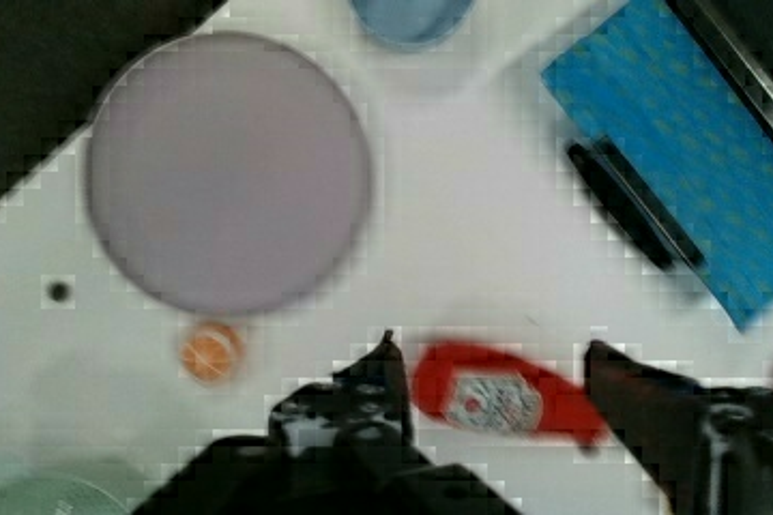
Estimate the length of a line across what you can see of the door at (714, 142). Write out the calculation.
Actual span ≈ 9.7 cm
Edge pixels: (653, 191), (751, 114)
Span in pixels = √((751 − 653)² + (191 − 114)²) = 125 px
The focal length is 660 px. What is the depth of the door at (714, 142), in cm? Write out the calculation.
Distance from the camera = focal length × actual span / span in pixels = 660 × 9.7 / 125 = 51.2 cm
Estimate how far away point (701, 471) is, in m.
0.124
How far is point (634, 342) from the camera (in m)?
0.563
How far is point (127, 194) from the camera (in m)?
0.535
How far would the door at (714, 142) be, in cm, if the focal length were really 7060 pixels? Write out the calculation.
Distance from the camera = focal length × actual span / span in pixels = 7060 × 9.7 / 125 = 547.9 cm
